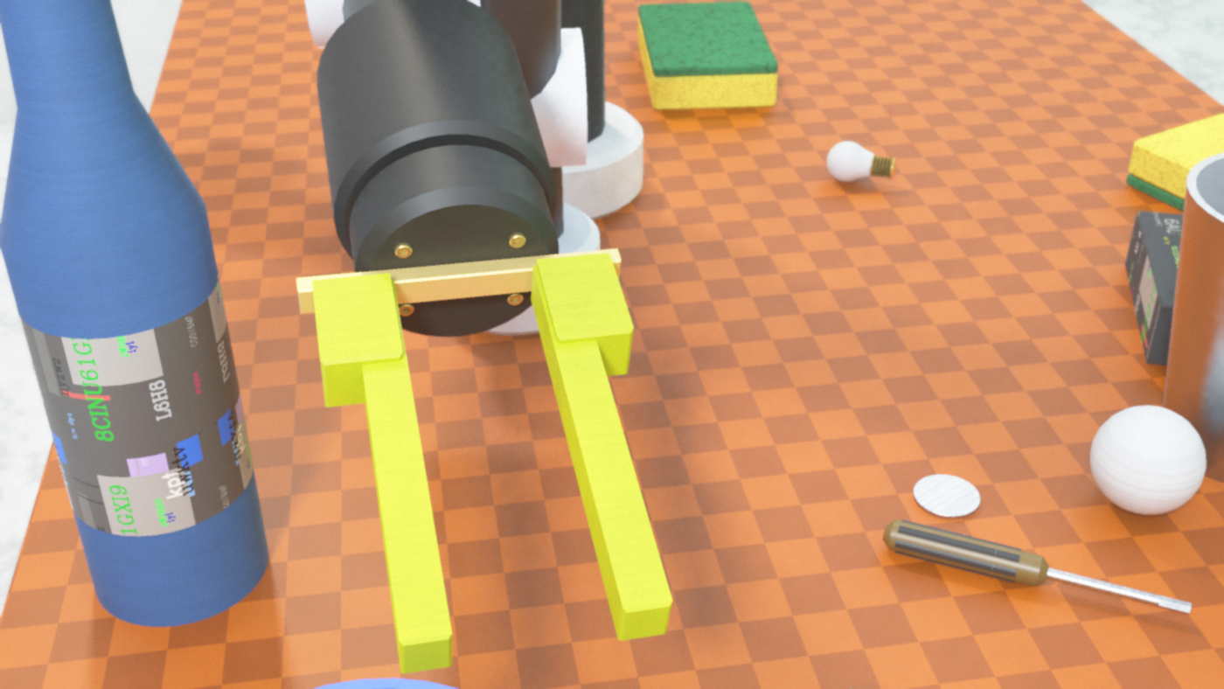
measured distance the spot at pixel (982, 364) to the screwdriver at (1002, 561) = 5.5 inches
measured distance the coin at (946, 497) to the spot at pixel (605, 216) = 10.5 inches
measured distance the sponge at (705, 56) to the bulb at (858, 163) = 5.6 inches
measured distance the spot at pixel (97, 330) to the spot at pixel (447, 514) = 6.2 inches
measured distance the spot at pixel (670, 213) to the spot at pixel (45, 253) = 15.0 inches
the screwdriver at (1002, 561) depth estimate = 18.9 inches
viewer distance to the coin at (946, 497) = 20.5 inches
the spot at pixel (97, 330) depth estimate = 15.9 inches
